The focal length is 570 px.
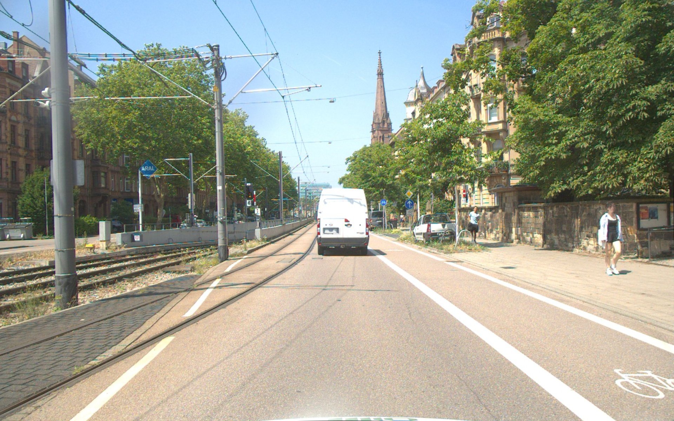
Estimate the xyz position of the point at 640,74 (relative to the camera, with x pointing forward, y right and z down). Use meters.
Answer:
(16.31, 8.58, -3.65)

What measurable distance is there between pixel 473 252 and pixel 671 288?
11.4 meters

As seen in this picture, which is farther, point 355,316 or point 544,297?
point 544,297

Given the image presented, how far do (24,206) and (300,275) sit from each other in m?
48.2

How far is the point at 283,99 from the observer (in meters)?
20.4

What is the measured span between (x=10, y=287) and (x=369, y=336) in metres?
12.3

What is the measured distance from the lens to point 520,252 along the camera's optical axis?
21.6 metres

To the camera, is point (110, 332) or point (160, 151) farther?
point (160, 151)

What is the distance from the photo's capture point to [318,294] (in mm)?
10946

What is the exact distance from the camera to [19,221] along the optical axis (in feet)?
191

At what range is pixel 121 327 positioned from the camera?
7770 millimetres

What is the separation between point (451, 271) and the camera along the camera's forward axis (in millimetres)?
15906

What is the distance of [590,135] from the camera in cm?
1717

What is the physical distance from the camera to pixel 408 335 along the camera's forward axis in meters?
7.23

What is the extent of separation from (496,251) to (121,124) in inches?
1954

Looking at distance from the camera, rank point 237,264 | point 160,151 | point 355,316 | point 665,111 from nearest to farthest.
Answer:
point 355,316, point 665,111, point 237,264, point 160,151

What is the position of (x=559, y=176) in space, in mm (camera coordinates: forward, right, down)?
(20377, 7797, -1040)

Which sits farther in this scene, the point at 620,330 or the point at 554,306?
the point at 554,306

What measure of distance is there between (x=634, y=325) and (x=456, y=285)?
4744 mm

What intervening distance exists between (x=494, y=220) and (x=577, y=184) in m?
11.2

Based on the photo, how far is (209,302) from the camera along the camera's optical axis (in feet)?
33.4

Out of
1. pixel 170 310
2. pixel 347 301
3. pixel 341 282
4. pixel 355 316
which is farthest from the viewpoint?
pixel 341 282

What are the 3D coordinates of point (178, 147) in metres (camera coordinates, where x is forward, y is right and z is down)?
(61.45, -17.77, -6.16)
